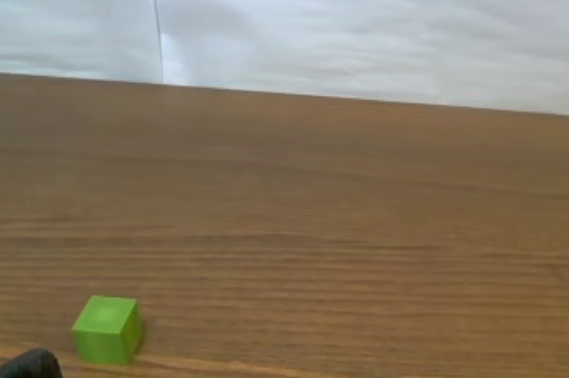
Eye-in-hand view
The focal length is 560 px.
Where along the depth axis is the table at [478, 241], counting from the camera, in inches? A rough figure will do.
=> Roughly 17in from the viewpoint.
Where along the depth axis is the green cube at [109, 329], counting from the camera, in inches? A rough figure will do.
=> Roughly 12in from the viewpoint.
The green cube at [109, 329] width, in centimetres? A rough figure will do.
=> Approximately 4cm.
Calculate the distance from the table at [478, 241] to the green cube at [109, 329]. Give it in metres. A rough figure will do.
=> I'd say 0.26m.
